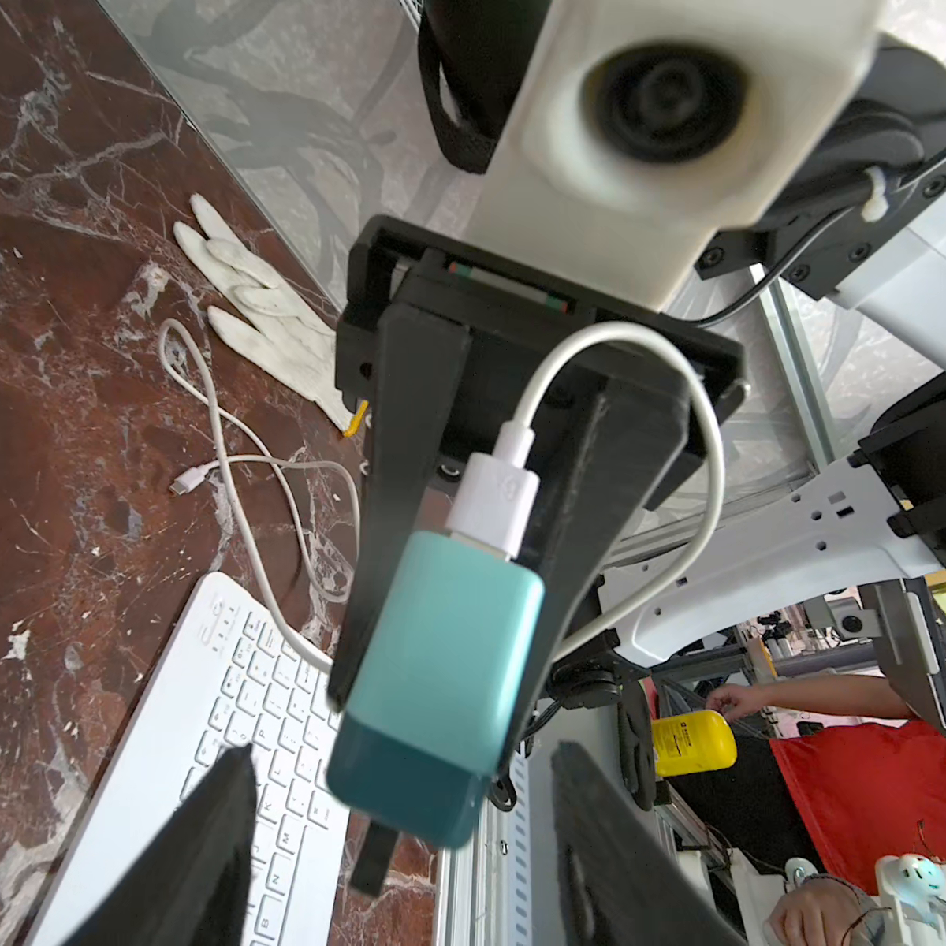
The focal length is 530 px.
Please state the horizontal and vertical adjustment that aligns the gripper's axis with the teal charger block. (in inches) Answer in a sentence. In the wrist camera view, aligning the jaws with the teal charger block takes a move of 0.2 inches to the right and 0.7 inches up.
